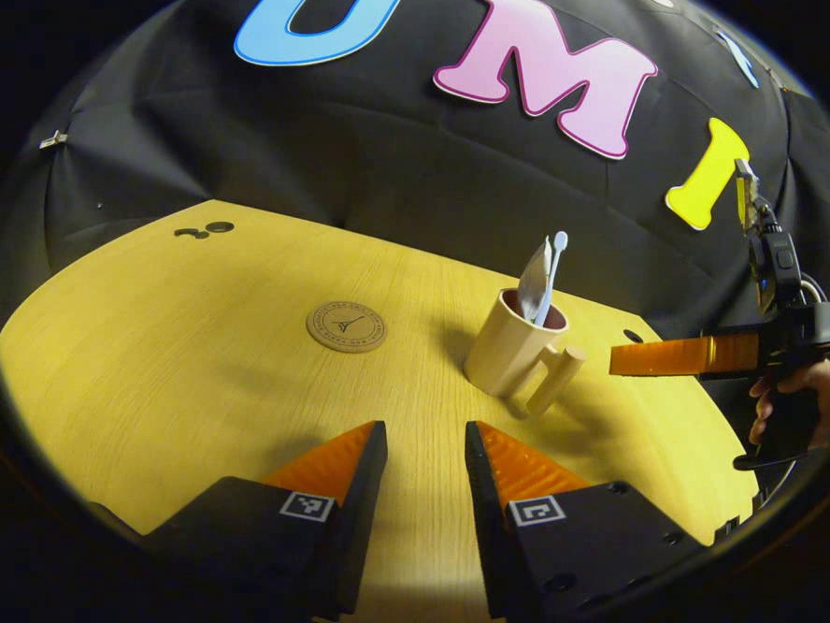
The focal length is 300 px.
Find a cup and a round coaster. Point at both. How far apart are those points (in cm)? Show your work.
Cup: pixel (510, 347), depth: about 27.0 cm
Round coaster: pixel (345, 326), depth: about 31.7 cm
Difference across the image: about 17.0 cm
Depth difference = 31.7 - 27.0 = 4.7 cm
Distance = sqrt(difference across the image^2 + depth difference^2) = sqrt(17.0^2 + 4.7^2) = 17.6 cm
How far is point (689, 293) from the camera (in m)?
0.581
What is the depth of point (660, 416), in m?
0.320
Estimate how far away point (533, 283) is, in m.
0.264
